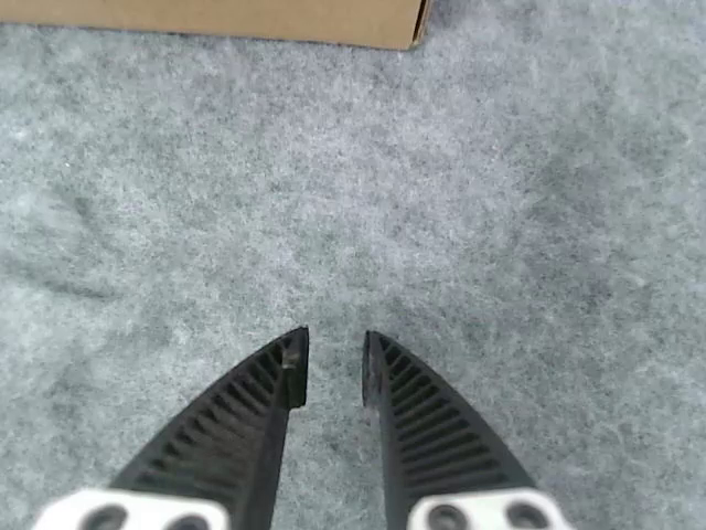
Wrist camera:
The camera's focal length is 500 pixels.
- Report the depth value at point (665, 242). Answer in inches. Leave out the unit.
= 6.2
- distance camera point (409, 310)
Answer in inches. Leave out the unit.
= 5.9
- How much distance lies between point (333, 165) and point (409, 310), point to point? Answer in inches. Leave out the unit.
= 2.0
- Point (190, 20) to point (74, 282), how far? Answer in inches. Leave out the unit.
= 3.5
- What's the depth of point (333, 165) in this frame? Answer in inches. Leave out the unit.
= 6.2
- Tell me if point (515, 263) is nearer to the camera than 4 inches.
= No.
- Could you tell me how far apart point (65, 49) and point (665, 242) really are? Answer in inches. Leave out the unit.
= 8.0
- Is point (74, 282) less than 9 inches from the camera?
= Yes.
